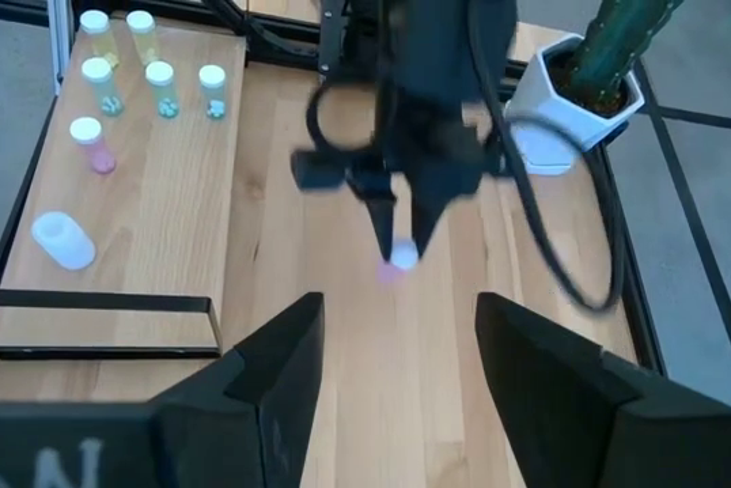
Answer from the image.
**in the photo, does the small pink medicine bottle near (86, 129) have to go down or up to get to the white bottle near (59, 233)?**
down

**Would you say the white bottle near (59, 233) is wider than 50mm? (yes/no)**
no

**Can you tell me if the white cap near (212, 75) is right or left of the white bottle near (59, 233) in this shot?**
right

**Which way along the image's horizontal axis does the white cap near (212, 75) need to go to meet the small pink medicine bottle near (86, 129)? Reply with left or right.**
left

